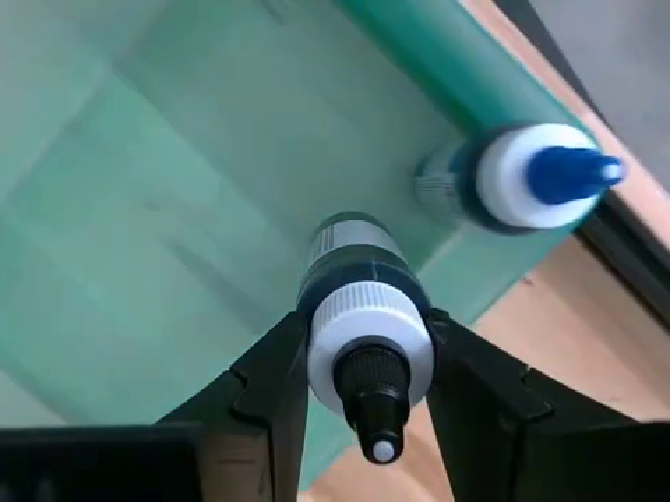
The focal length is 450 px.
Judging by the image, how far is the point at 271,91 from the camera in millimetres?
206

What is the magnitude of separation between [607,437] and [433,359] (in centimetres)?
4.6

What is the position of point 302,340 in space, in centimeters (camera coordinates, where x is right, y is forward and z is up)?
(-0.6, 8.7, -1.7)

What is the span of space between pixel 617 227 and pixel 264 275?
0.161 m

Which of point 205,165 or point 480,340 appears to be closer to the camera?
point 480,340

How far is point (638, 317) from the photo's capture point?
8.76 inches

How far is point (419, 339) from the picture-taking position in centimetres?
9.0

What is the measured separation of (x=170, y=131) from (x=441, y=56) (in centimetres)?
12.4

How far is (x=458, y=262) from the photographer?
0.711ft

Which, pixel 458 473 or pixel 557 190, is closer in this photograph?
pixel 458 473

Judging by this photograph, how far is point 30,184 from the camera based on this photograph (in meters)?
0.208

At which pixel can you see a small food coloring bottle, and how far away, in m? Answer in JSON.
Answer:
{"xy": [359, 301], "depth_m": 0.092}

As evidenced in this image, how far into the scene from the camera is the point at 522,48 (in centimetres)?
20.1

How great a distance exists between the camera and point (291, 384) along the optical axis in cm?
7.3

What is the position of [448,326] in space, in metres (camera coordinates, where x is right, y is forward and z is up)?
(0.024, 0.094, -0.016)

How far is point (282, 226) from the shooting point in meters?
0.213

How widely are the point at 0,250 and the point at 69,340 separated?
54 millimetres

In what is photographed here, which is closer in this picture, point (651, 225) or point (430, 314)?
point (430, 314)
